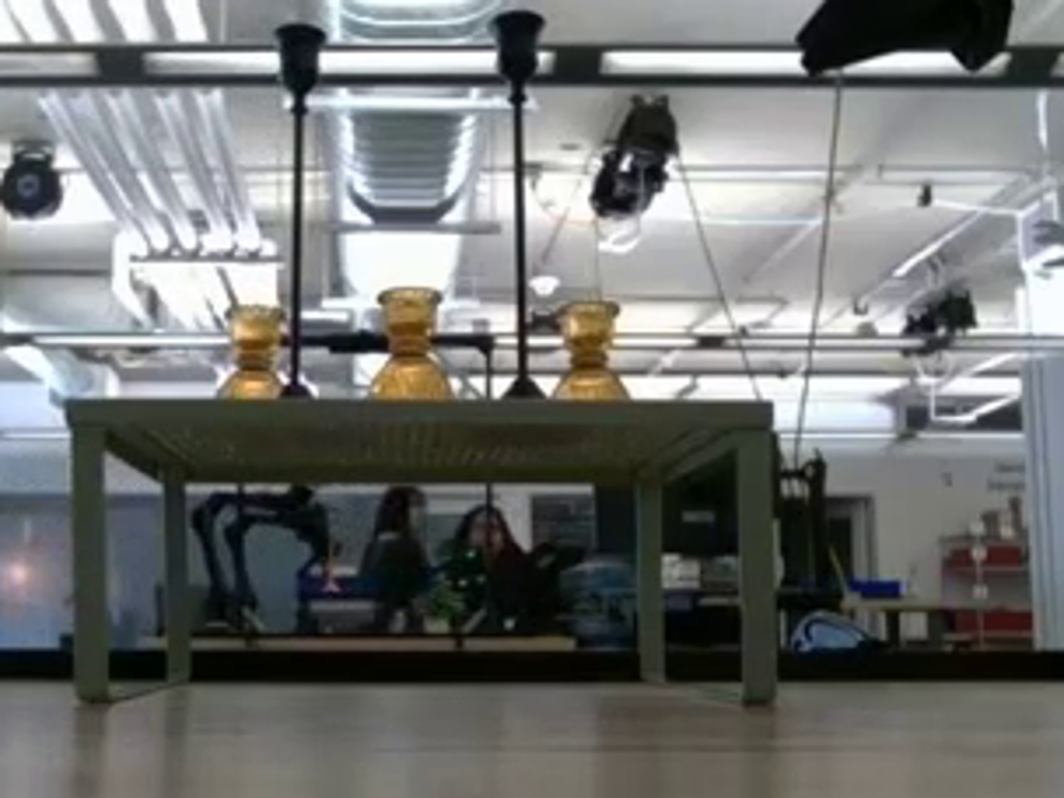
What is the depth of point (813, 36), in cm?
53.9
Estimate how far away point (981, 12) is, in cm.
58.5
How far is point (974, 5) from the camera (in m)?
0.587
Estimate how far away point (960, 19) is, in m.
0.542
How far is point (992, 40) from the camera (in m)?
0.577
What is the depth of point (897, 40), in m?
0.549
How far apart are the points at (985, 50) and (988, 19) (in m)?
0.016
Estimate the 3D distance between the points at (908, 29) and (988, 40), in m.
0.058
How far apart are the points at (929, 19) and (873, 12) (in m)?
0.045
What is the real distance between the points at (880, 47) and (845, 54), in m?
0.016
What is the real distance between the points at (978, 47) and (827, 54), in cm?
8.6
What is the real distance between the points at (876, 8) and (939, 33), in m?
0.053
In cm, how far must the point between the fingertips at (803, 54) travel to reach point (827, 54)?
1.4
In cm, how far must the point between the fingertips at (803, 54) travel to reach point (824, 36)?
1.9
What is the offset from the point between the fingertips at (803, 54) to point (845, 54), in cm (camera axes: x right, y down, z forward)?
2.1, 0.0, 0.1
